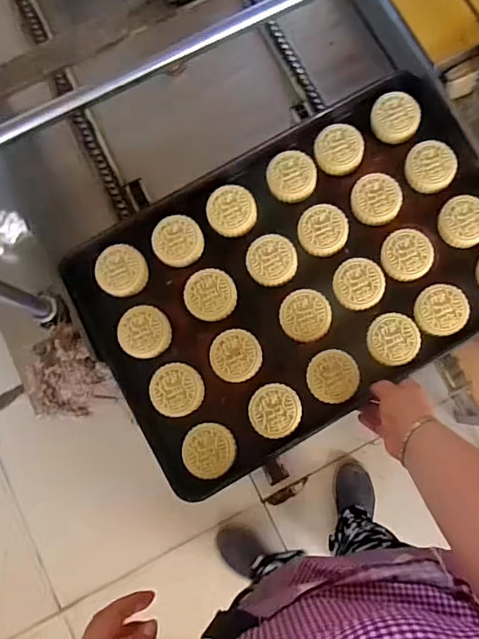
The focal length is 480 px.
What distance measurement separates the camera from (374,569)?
0.417 metres

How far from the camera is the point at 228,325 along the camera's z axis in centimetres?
67.5

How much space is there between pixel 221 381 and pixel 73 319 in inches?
9.10

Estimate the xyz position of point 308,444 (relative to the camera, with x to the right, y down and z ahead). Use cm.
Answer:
(19.6, 34.9, 129.7)

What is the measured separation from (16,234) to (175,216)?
10.12 inches

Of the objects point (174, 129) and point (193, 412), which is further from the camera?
point (174, 129)

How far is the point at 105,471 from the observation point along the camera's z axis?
1.551m

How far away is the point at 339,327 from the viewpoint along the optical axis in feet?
2.175

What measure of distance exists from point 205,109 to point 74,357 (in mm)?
467

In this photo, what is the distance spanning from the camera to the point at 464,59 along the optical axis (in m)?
0.681

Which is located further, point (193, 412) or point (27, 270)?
point (27, 270)

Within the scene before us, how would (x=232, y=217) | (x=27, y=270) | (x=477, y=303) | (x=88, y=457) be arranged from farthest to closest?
1. (x=88, y=457)
2. (x=27, y=270)
3. (x=232, y=217)
4. (x=477, y=303)

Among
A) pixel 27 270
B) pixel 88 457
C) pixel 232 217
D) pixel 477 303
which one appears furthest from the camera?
pixel 88 457

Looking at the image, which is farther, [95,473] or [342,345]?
[95,473]

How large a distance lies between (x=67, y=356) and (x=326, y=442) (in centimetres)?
81.1

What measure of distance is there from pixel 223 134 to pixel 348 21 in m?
0.284

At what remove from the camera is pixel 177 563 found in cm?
121.1

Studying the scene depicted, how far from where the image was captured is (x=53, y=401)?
702 mm

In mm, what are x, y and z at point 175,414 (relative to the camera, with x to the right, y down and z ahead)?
(-83, 129, 657)

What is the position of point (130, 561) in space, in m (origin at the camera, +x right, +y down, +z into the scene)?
(-0.328, 0.755, 1.519)

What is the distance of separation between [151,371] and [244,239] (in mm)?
229

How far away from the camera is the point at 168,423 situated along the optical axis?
0.654m

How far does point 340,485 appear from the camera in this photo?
4.103 ft
